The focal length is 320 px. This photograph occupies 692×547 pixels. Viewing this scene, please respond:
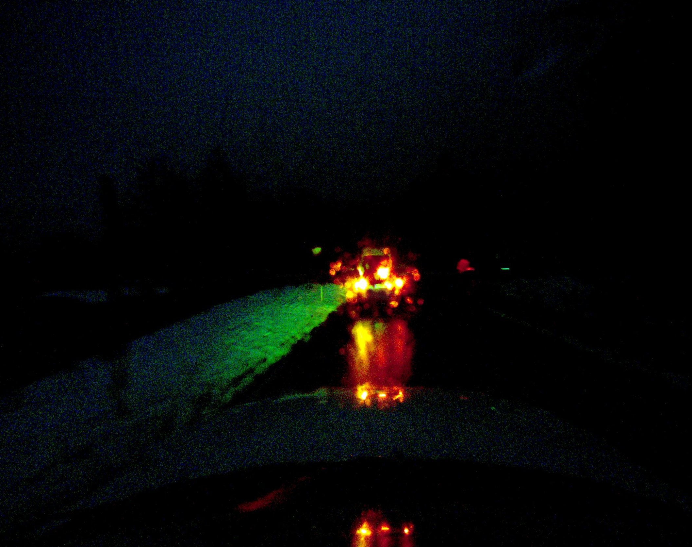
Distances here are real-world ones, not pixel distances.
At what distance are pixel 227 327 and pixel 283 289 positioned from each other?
1038cm

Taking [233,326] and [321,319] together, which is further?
[321,319]

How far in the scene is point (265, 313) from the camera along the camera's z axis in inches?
364

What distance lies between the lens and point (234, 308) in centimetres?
1048

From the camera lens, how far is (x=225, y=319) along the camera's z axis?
8306 millimetres

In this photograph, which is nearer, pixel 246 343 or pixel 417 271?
pixel 246 343

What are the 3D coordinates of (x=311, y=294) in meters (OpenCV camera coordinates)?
(-1.57, 0.96, 14.95)

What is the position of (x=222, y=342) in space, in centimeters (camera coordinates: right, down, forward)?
(-218, 120, 589)

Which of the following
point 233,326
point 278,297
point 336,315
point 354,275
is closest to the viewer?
point 233,326

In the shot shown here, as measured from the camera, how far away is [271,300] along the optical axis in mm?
12475

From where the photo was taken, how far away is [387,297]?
36.0 ft

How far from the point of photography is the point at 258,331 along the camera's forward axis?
689 centimetres

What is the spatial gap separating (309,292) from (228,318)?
7.12 metres

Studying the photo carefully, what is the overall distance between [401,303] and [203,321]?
630cm

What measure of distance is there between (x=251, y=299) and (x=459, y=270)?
22.2 m

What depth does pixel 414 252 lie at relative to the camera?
202ft

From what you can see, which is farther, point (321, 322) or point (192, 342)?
point (321, 322)

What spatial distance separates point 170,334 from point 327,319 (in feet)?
12.9

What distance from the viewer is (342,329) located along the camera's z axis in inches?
302

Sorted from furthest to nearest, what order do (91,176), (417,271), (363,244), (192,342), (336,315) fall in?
(417,271) > (363,244) > (336,315) > (192,342) > (91,176)

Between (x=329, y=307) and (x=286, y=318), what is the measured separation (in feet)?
9.66

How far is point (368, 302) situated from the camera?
1111 centimetres

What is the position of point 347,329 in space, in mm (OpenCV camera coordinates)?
(44, 1343, 7752)
